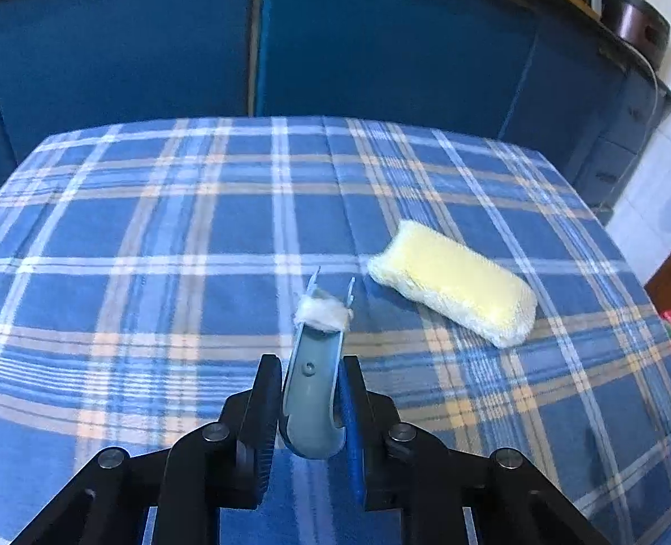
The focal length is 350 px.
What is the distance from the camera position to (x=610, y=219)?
1.007 metres

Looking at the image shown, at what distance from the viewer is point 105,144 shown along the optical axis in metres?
0.233

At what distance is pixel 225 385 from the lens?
128mm

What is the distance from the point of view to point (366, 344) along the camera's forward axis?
15.2 centimetres

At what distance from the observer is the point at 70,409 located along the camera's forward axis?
104 mm

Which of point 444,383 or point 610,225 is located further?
point 610,225

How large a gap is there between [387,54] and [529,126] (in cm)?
36.8

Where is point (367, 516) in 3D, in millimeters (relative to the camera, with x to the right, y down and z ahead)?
(13, 87, 103)

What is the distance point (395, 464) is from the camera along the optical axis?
7.2cm

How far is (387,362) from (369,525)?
0.230 feet

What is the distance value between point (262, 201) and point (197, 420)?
0.440 feet

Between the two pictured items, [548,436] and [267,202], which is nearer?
[548,436]

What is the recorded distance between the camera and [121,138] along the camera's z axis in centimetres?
24.1

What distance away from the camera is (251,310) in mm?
154

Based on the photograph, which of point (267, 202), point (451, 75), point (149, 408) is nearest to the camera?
point (149, 408)

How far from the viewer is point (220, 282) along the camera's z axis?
0.161m

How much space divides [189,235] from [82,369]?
0.301ft

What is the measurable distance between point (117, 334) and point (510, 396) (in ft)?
0.602

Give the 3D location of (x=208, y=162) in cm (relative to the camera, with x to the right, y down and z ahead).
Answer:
(-9.0, -7.9, 22.8)

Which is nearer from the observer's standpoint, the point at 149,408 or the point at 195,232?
the point at 149,408

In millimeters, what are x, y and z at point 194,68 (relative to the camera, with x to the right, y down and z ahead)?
(-175, -262, 363)

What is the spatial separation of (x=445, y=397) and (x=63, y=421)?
0.533 ft

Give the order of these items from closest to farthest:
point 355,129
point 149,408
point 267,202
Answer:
1. point 149,408
2. point 267,202
3. point 355,129
